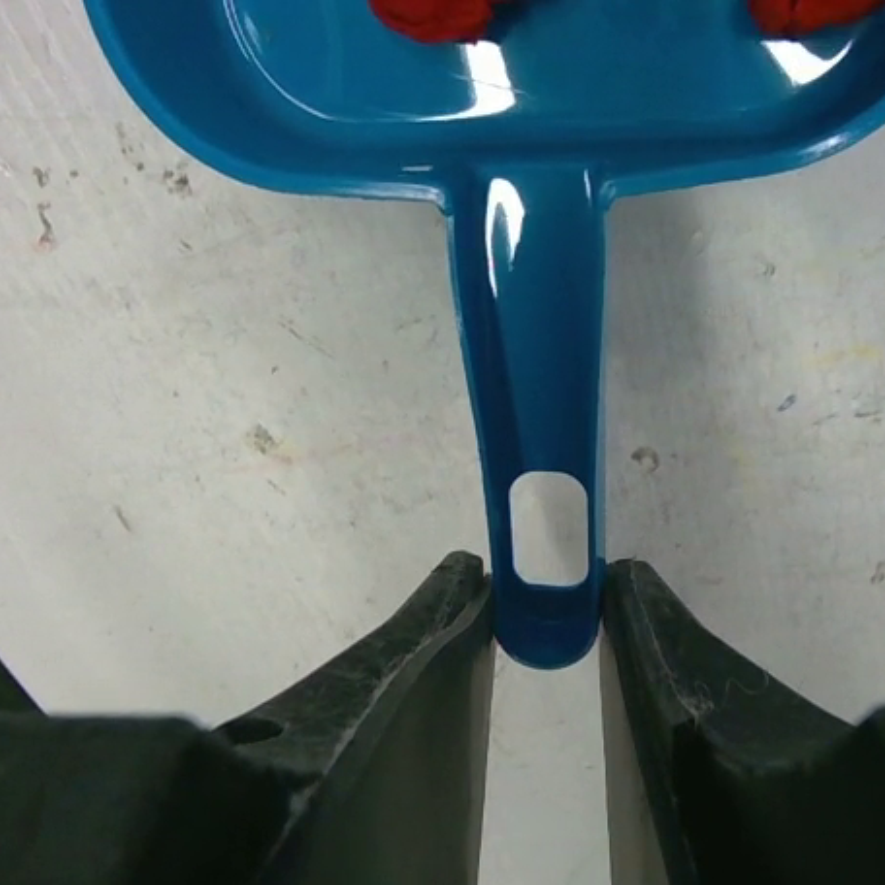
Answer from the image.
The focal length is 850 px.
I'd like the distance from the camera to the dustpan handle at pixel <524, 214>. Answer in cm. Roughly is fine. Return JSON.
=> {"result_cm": 12}
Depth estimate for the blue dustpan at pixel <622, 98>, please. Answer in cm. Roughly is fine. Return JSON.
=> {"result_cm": 13}
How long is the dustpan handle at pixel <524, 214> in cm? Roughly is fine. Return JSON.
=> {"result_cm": 8}
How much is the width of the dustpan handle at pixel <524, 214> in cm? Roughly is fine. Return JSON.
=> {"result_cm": 2}
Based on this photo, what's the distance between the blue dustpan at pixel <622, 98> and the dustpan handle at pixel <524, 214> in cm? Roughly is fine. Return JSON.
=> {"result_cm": 3}
